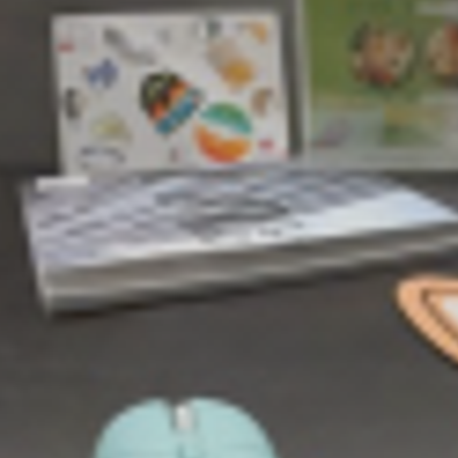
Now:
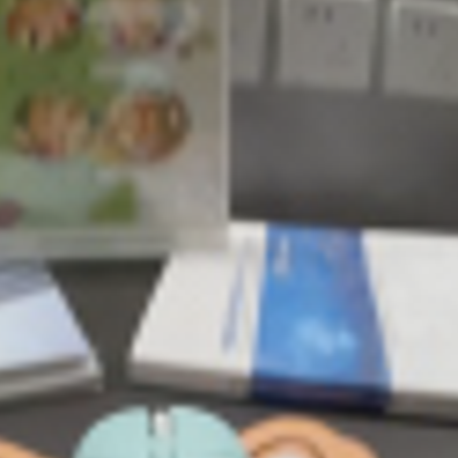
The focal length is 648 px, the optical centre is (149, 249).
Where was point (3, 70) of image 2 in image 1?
[343, 1]
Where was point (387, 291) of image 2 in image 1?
out of view
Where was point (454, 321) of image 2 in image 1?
out of view
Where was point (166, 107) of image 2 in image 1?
out of view
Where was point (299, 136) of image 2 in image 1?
out of view
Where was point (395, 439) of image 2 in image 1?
out of view
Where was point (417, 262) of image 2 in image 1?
out of view
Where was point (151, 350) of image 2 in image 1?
out of view
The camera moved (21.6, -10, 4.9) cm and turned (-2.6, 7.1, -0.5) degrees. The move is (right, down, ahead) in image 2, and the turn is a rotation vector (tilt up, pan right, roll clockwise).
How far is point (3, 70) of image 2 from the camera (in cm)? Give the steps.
Match in image 1: (343, 1)
Lens distortion: too large to triangulate
Estimated depth ≈ 46.9 cm
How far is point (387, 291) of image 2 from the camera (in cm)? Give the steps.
Match in image 1: out of view, so can't triangulate
Estimated depth ≈ 45.3 cm
